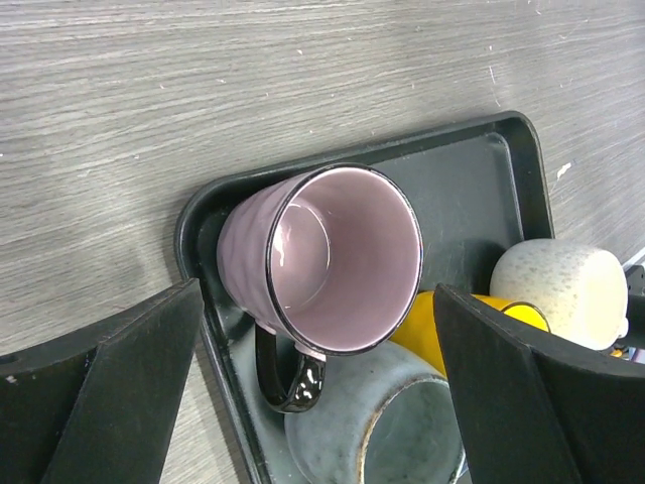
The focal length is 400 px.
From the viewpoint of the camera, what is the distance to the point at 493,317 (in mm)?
106

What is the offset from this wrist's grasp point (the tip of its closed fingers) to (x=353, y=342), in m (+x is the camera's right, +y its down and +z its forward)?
(0.017, 0.030, 0.039)

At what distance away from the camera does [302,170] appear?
24.3 centimetres

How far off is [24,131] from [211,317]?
5.09 inches

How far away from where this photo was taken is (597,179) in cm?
47.8

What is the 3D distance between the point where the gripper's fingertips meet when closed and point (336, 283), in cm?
10.6

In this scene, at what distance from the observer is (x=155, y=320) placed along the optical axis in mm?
107

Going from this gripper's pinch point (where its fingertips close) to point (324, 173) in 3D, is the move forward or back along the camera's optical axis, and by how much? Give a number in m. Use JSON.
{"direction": "forward", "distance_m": 0.024}

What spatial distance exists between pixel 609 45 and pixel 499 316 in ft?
1.83

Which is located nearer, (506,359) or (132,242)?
(506,359)

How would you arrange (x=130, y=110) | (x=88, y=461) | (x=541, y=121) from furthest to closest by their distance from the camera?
(x=541, y=121) → (x=130, y=110) → (x=88, y=461)

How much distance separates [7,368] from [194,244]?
0.16 metres

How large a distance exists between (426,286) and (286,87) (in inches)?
7.48

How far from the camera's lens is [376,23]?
11.66 inches

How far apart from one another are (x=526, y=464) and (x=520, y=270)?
274 millimetres

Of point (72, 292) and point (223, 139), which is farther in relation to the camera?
point (223, 139)

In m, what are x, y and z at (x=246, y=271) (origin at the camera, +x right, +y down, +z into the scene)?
(-0.035, 0.012, 0.180)

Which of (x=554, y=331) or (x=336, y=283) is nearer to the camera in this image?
(x=336, y=283)

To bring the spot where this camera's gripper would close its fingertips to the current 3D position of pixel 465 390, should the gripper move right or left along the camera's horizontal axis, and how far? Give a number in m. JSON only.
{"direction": "right", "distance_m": 0.045}

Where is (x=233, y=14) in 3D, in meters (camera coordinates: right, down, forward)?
(-0.055, -0.140, 0.239)

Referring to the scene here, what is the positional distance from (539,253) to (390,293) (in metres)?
0.18

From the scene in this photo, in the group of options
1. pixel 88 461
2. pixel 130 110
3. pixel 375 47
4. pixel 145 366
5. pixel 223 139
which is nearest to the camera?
pixel 88 461

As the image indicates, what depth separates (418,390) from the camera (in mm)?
249

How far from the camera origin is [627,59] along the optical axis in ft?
1.68

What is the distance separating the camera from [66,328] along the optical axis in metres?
0.20

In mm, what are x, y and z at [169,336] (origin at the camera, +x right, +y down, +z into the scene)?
(-46, 28, 118)

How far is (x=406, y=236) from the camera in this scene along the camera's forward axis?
0.20 m
